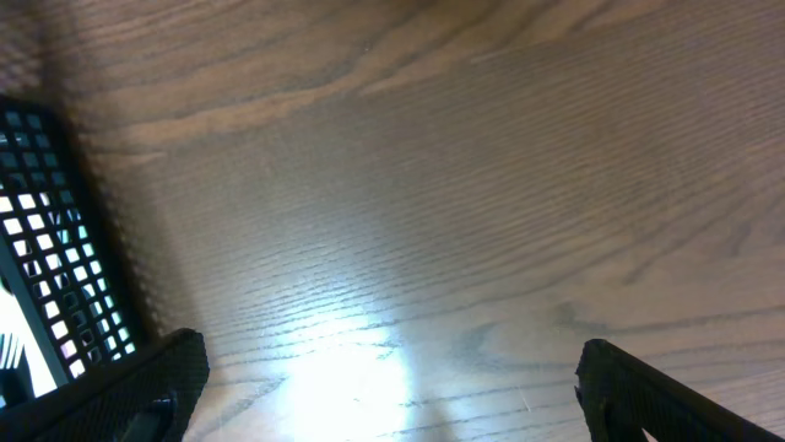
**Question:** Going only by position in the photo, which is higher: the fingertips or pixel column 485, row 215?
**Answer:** pixel column 485, row 215

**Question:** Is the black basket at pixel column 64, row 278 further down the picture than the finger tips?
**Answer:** no

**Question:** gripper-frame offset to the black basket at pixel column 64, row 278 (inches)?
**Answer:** left: 7.5, down: 2.2, forward: 4.8

